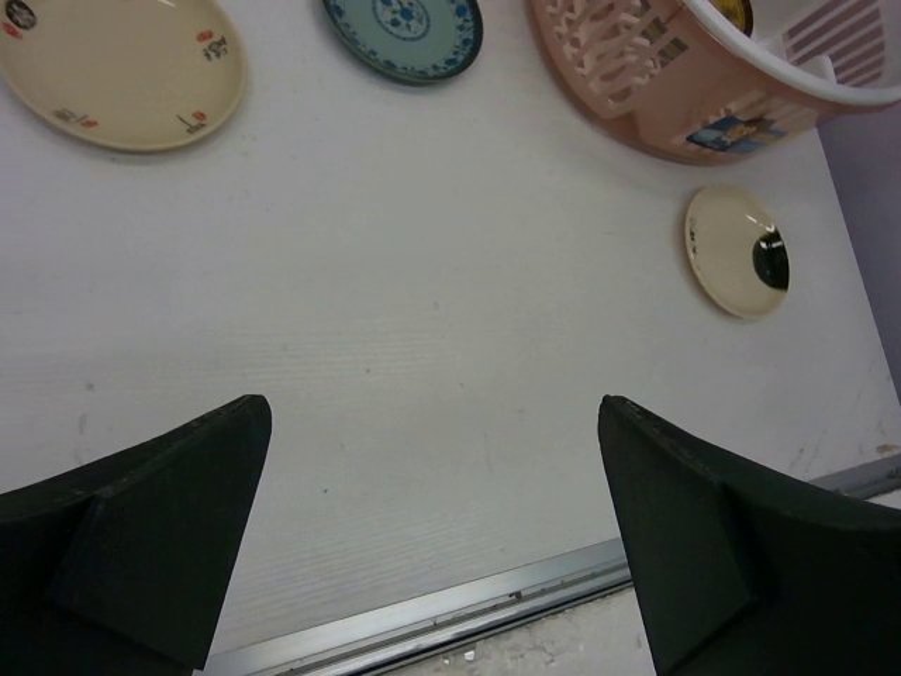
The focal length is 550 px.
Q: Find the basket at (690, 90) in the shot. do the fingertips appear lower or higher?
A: Lower.
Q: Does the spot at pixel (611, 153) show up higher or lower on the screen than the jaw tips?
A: Higher.
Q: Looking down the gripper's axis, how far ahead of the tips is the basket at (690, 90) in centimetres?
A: Approximately 37.7 centimeters.
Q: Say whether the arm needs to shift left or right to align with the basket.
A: Right.
